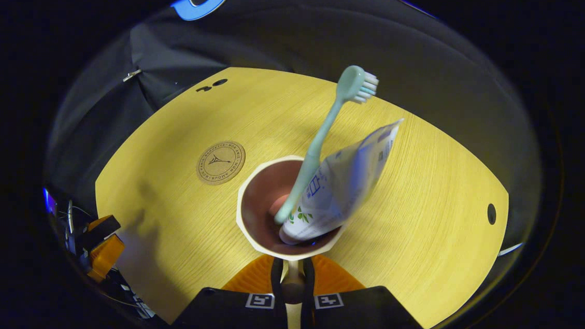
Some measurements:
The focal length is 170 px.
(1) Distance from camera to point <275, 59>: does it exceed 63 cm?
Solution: no
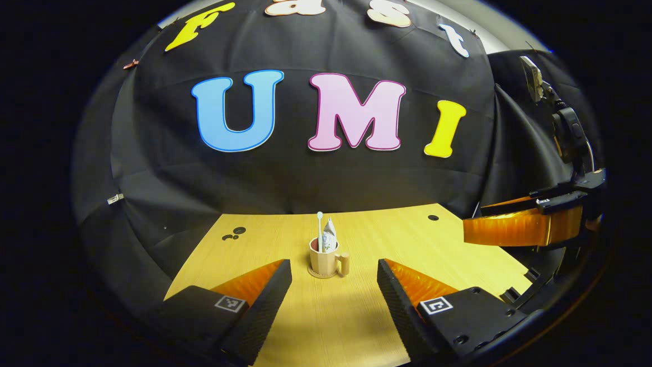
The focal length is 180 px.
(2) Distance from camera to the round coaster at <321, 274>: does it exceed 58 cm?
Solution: no
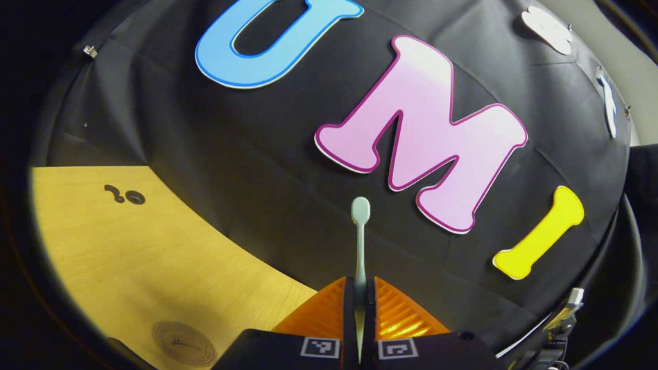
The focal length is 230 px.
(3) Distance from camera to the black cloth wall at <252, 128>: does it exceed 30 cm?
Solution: yes
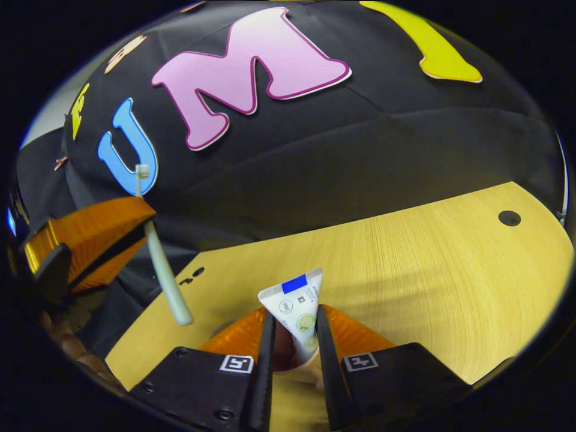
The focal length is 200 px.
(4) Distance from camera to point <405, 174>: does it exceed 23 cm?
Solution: yes
